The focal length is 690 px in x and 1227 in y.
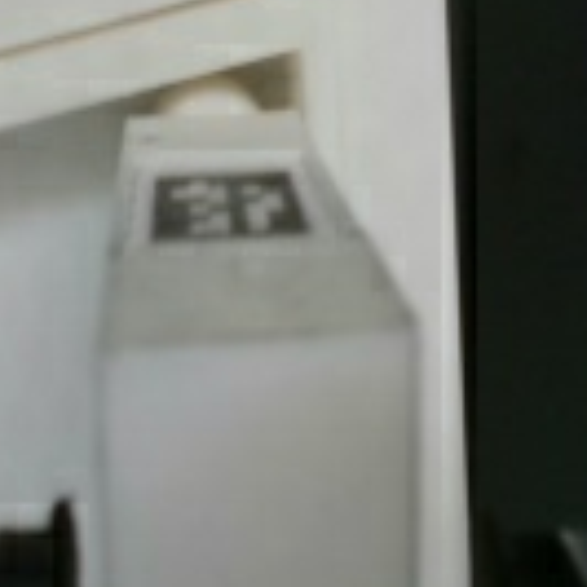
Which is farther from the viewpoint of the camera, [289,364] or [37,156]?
[37,156]

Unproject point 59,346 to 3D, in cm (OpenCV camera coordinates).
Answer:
(-5.3, 0.7, 15.6)

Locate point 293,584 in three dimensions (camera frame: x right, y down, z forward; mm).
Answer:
(0, 17, 72)

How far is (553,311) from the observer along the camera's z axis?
0.579 feet

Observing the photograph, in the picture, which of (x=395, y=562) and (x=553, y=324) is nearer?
(x=395, y=562)

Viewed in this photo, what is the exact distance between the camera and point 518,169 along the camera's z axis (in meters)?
0.169

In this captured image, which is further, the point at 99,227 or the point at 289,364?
the point at 99,227

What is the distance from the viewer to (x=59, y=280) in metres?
0.153

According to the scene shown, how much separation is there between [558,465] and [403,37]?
88mm

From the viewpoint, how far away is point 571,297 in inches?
6.96

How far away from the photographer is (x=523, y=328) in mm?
176

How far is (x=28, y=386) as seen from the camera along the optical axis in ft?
0.512

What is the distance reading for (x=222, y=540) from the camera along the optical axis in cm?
7.0

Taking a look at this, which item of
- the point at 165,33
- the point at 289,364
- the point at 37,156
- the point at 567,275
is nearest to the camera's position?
the point at 289,364

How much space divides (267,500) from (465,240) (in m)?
0.110

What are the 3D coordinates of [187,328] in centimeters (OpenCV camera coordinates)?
(-1.0, 0.2, 6.7)

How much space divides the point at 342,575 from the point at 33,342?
0.104m

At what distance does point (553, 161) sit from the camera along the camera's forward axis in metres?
0.170

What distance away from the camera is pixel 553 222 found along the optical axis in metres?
0.173

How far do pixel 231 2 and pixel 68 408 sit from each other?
7.0cm

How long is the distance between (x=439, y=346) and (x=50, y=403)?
0.283 feet

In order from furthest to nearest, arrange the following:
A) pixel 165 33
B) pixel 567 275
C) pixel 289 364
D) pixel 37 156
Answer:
1. pixel 567 275
2. pixel 37 156
3. pixel 165 33
4. pixel 289 364

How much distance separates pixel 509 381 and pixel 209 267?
12.3 cm
